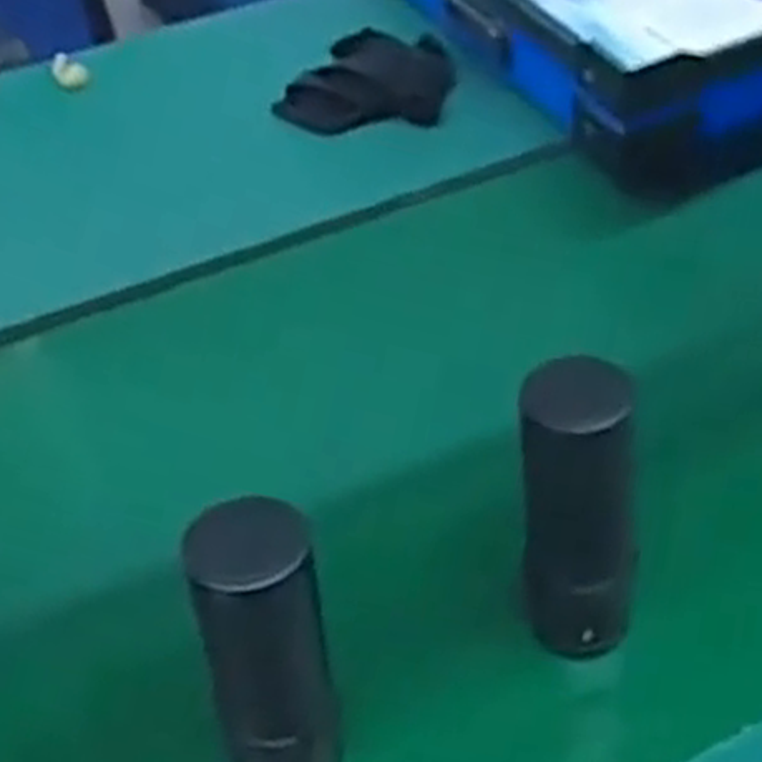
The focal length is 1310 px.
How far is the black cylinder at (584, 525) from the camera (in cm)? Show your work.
Opposite edges: (577, 354), (580, 658)
Real span ≈ 15.4 cm
Apparent span = √((580 - 577)² + (658 - 354)²) = 304 px
Depth = focal length · real span / apparent span = 1310 · 15.4 / 304 = 66.4 cm
